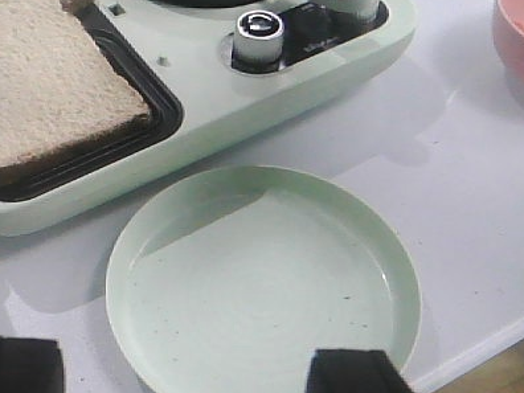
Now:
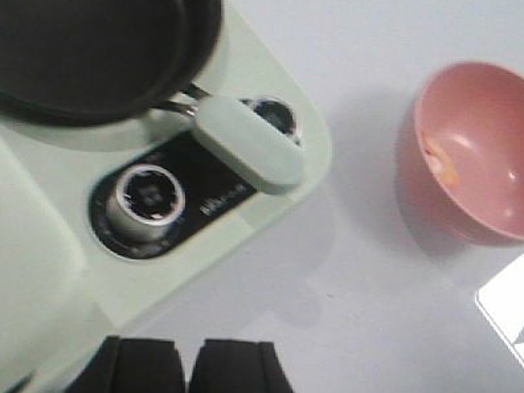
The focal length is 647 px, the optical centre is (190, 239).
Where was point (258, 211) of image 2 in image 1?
[350, 50]
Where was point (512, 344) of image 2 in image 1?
out of view
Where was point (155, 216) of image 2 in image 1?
[262, 34]
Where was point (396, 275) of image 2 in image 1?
[504, 133]
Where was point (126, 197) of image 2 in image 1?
[241, 26]
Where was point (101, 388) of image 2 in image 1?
on the gripper
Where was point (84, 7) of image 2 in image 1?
out of view
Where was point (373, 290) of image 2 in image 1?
[480, 142]
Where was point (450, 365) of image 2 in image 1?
out of view
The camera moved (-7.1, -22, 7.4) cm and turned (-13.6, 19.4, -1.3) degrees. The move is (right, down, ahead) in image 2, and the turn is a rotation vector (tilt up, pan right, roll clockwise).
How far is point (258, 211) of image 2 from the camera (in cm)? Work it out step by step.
Match in image 1: (350, 50)
Lens distortion: small
With the camera's turn undone = (350, 50) rotated by (13.6, -19.4, 1.3) degrees = (138, -124)
Disparity in y = -124 - 211 = -335 px
Pixels from centre = -124 - 239 = -363 px
Depth = (focal length * move down - pixels from centre * move ahead) / disparity = (647 * (-22) - (-363) * 7.4) / (-335) = (-14234 - (-2686.2)) / (-335) = -11547.8 / (-335) = 34.5 cm
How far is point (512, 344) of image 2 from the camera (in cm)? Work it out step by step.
Match in image 1: out of view, so can't triangulate
Estimated depth: about 44.0 cm
